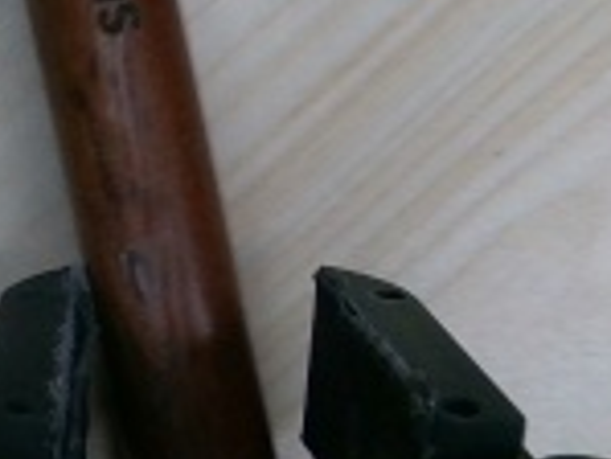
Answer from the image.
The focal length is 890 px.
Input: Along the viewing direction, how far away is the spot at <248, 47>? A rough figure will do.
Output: 12 centimetres
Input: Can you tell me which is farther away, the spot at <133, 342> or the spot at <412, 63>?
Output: the spot at <412, 63>
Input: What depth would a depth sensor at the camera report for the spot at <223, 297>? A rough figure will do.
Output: 10 centimetres
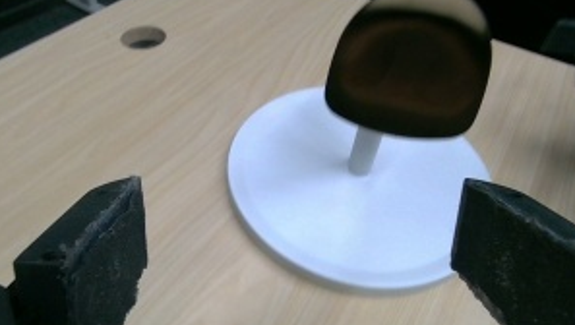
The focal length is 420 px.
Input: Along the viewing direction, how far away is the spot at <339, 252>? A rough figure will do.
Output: 28 centimetres
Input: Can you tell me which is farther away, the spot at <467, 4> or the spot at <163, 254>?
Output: the spot at <163, 254>
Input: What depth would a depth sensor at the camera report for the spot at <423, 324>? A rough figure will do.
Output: 26 centimetres
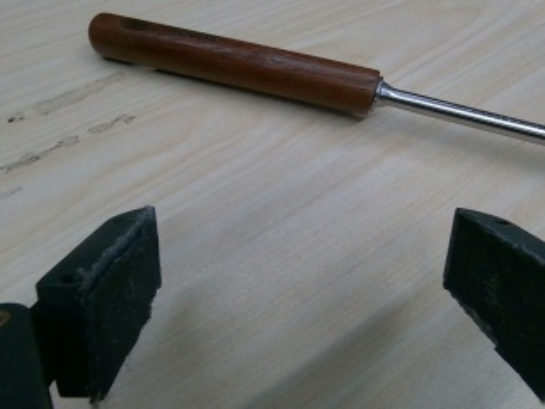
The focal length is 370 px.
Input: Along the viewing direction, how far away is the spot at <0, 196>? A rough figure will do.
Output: 14 centimetres
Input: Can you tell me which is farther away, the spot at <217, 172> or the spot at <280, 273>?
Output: the spot at <217, 172>
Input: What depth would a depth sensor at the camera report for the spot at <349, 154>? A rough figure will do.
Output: 15 centimetres
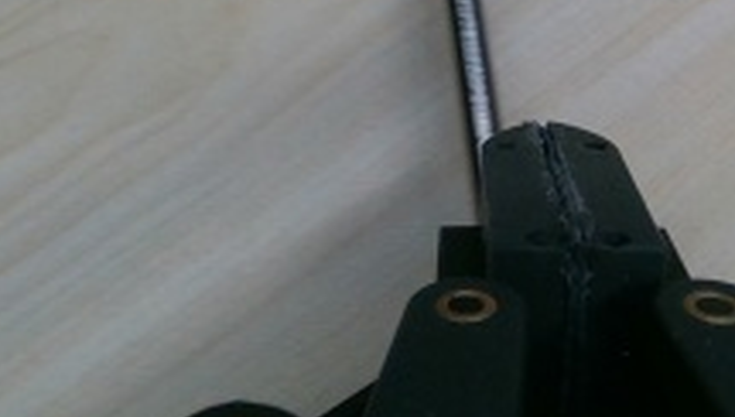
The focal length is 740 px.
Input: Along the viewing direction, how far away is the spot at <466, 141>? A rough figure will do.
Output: 13 centimetres
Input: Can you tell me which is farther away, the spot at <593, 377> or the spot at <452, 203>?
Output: the spot at <452, 203>
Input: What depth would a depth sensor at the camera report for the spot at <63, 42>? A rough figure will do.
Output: 15 centimetres
